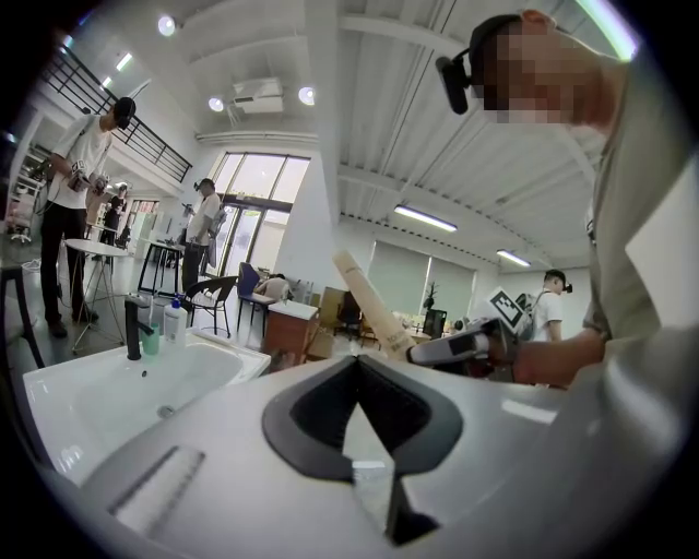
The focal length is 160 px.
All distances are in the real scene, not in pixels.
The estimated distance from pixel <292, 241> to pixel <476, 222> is 4.09 m.
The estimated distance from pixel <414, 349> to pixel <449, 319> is 5.17 m.
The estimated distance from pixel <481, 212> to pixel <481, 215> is 0.09 m.
